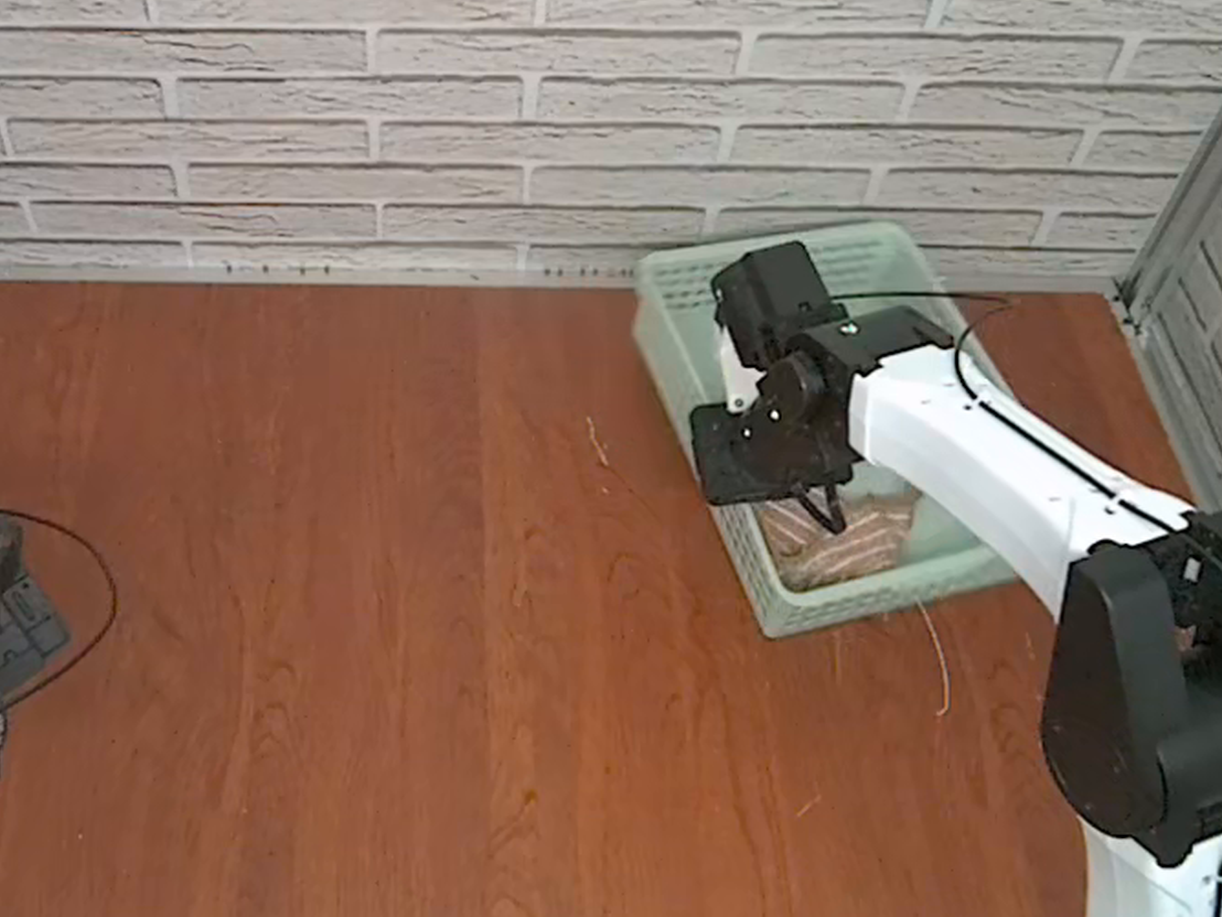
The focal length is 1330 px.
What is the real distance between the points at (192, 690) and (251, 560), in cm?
11.8
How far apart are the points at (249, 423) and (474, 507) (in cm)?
20.8
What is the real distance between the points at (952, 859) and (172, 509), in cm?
63.1
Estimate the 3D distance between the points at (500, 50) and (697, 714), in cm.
54.8
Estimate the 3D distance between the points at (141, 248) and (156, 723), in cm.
48.4
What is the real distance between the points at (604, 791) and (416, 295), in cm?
48.7
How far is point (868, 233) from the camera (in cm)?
117.7
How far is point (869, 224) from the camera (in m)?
1.195
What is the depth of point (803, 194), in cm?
119.8
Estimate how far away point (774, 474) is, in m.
0.866
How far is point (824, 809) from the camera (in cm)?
92.0
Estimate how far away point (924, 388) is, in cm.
67.7
